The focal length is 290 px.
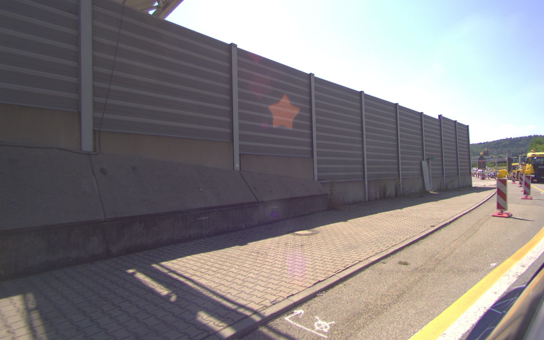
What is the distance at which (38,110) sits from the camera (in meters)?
5.47

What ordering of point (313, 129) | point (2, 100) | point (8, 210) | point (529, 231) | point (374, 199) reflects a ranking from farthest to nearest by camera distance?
point (374, 199)
point (313, 129)
point (529, 231)
point (2, 100)
point (8, 210)

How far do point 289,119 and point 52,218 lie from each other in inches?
313

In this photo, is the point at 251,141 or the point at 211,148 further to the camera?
the point at 251,141

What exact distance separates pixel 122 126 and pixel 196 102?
213 centimetres

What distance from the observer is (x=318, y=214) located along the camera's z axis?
10.1m

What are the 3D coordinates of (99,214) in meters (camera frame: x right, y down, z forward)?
(-3.04, 0.75, 5.01)

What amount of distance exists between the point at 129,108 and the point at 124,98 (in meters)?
0.25

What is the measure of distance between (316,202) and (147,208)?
636 centimetres

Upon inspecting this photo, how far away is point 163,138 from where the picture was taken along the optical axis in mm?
7236

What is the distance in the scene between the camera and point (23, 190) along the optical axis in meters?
4.57

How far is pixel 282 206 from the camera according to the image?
9.00 m

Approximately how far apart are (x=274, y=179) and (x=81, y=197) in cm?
569

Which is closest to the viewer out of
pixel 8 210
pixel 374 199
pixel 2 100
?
pixel 8 210

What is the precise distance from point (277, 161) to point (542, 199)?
47.1 feet

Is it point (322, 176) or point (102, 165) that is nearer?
point (102, 165)

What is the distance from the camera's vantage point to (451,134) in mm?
24137

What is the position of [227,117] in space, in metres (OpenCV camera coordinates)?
(-1.37, -1.55, 8.75)

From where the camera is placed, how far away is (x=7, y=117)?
17.0 feet

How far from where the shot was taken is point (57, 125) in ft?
18.7

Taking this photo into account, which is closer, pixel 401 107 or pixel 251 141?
pixel 251 141

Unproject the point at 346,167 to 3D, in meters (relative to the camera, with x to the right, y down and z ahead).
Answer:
(3.43, -0.11, 13.28)

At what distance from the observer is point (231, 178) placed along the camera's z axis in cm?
826
